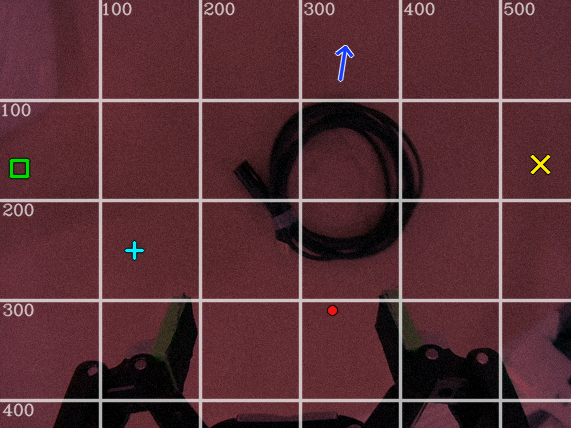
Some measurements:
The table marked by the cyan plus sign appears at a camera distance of 264 mm.
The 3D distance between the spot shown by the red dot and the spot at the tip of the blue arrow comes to 245 mm.
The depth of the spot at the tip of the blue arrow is 269 mm.
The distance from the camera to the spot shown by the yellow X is 326 mm.
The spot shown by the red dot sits 302 mm from the camera.
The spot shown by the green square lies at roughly 233 mm from the camera.
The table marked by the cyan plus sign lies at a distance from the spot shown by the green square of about 142 mm.
